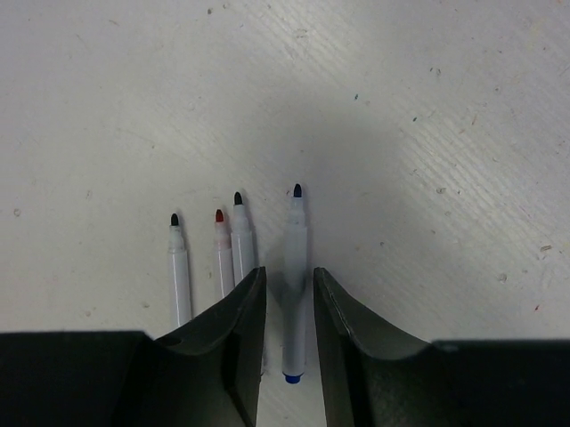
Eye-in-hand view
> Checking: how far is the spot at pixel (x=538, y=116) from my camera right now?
About 12.4 centimeters
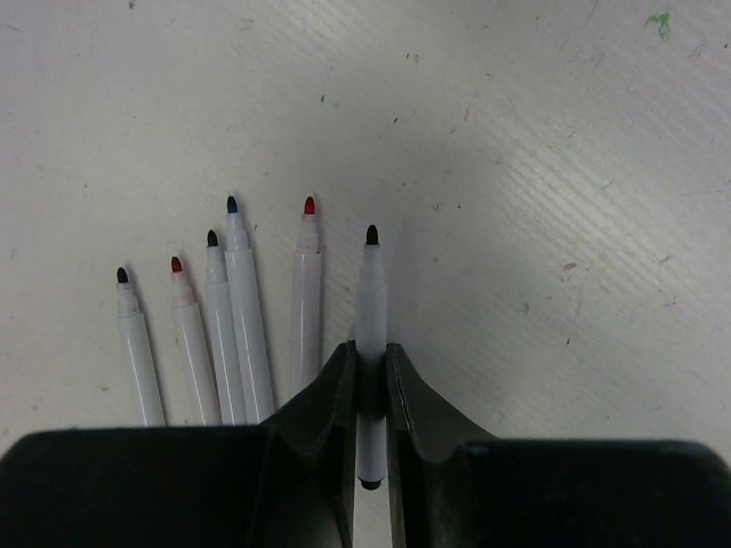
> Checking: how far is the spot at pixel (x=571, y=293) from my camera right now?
About 13.8 centimeters
